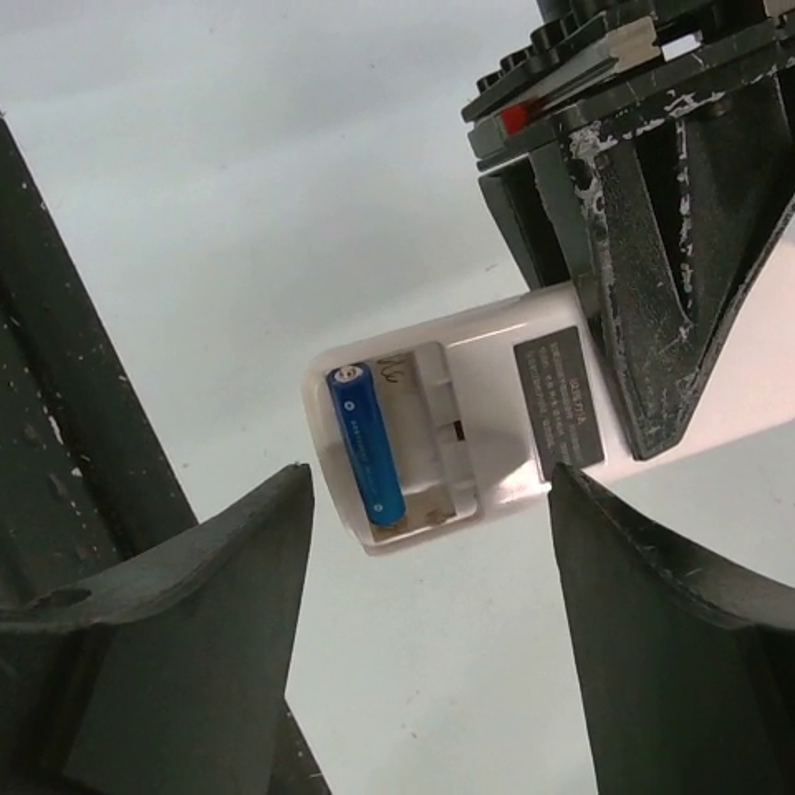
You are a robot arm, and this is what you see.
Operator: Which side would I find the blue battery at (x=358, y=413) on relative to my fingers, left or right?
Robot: The answer is left.
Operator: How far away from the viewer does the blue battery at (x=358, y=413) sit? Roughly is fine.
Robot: It's 6 in away.
